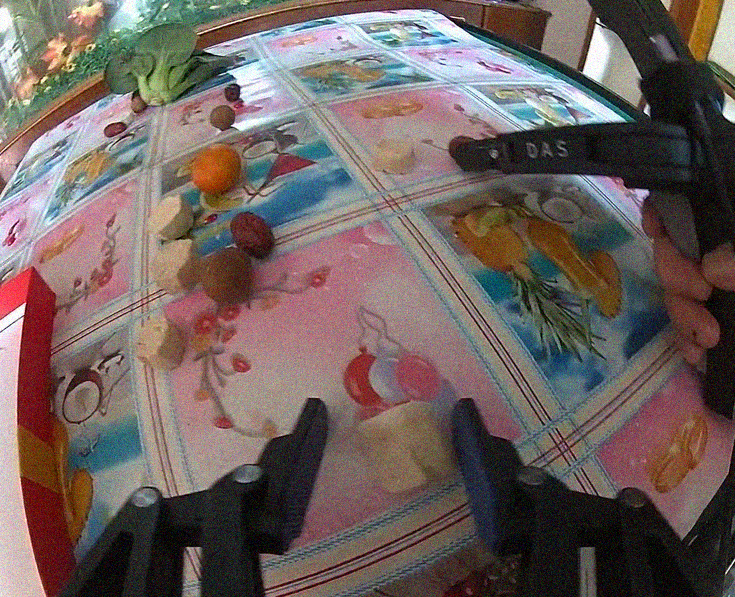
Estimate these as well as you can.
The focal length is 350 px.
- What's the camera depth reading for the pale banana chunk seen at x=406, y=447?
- approximately 10.2 cm
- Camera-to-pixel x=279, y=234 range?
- approximately 17.8 cm
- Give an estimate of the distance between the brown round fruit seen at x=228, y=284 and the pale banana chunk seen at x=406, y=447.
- approximately 9.8 cm
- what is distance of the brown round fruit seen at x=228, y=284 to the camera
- approximately 14.3 cm
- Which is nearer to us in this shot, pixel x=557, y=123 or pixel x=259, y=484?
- pixel x=259, y=484
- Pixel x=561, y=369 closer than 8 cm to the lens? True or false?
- false
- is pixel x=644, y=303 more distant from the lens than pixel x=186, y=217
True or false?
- false
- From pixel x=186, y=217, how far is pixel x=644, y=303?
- approximately 25.5 cm
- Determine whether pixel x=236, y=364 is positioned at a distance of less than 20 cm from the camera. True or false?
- true
